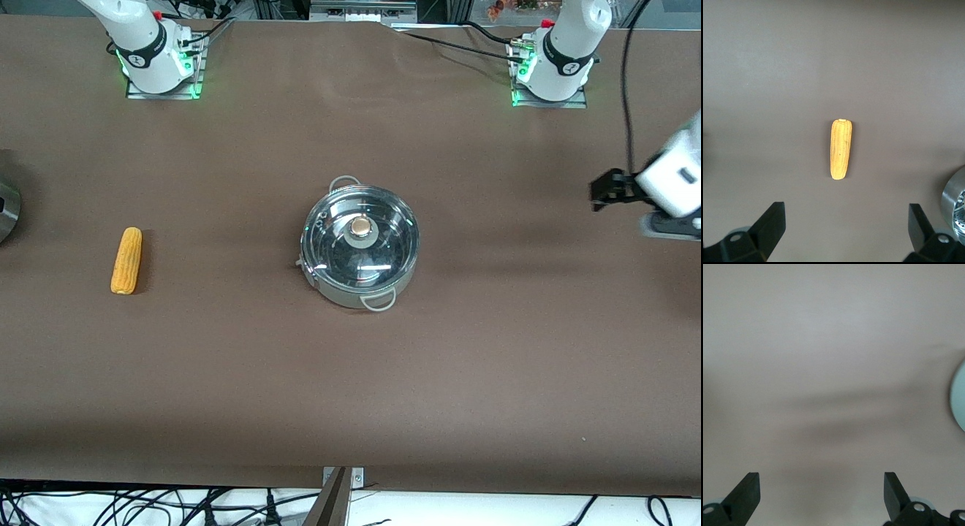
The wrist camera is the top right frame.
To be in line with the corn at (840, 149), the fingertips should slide 4.0 cm left.
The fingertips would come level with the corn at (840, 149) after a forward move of 35.8 cm.
